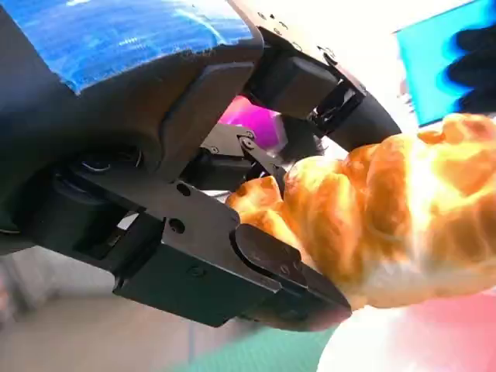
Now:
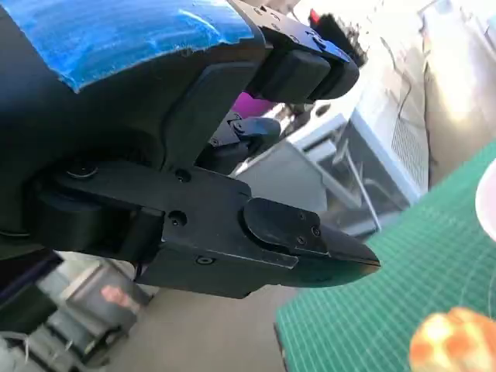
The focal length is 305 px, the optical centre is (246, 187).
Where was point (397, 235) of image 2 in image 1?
[271, 346]
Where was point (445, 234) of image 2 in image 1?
[307, 361]
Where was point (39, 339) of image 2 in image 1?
out of view
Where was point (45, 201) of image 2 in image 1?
on the gripper
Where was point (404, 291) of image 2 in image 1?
out of view
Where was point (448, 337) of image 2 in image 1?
out of view
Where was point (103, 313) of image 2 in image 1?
out of view
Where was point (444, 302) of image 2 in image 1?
out of view
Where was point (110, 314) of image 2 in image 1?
out of view
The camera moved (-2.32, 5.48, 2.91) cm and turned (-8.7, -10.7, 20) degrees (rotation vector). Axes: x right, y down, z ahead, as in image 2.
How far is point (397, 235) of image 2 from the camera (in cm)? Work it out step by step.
Match in image 1: (271, 346)
Lens distortion: small
With the camera's turn undone = (271, 346) rotated by (8.7, 10.7, -20) degrees = (371, 271)
Shift in y = 271 - 235 = 36 px
Pixels from centre = 271 - 187 = 84 px
Depth = (focal length · move down - pixels from centre · move ahead) / shift = (305 · 5.48 - 84 · 2.91) / 36 = (1671.4 - 244.44) / 36 = 1426.96 / 36 = 39.6 cm
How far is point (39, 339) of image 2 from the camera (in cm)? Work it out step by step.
Match in image 1: out of view, so can't triangulate
Depth by eye ≈ 226.6 cm
